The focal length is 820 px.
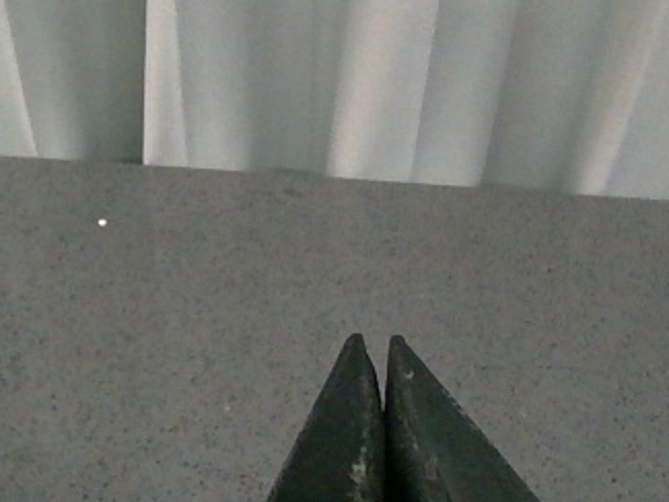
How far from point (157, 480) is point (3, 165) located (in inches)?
13.51

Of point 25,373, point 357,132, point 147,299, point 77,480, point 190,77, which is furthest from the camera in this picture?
point 357,132

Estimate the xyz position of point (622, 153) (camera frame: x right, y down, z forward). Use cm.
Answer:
(21.9, -7.5, 63.6)

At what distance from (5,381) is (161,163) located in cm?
25.6

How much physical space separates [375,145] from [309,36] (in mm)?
100

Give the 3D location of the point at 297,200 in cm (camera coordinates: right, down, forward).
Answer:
(-2.9, -3.9, 63.3)

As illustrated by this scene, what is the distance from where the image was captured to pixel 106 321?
502 mm

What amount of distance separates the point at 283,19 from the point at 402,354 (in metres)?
0.531

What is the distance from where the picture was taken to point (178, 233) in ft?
1.926

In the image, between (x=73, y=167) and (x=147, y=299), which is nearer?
(x=147, y=299)

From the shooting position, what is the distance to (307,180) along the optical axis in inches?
26.03

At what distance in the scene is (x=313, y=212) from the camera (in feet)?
2.038

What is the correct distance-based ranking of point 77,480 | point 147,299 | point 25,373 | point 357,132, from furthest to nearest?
point 357,132 > point 147,299 > point 25,373 > point 77,480

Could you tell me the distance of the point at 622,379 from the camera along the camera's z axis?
19.67 inches

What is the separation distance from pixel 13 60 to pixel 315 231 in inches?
9.92

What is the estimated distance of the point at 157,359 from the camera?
1.577 feet

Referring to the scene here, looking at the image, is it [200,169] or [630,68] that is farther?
[200,169]

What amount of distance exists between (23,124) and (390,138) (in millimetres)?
285

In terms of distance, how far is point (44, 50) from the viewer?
0.580m

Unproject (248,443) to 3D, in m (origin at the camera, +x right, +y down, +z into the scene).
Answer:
(-0.046, 0.100, 0.436)

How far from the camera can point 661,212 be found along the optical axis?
658 millimetres

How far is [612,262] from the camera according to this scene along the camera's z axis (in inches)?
23.49

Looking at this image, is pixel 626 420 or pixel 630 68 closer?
pixel 626 420
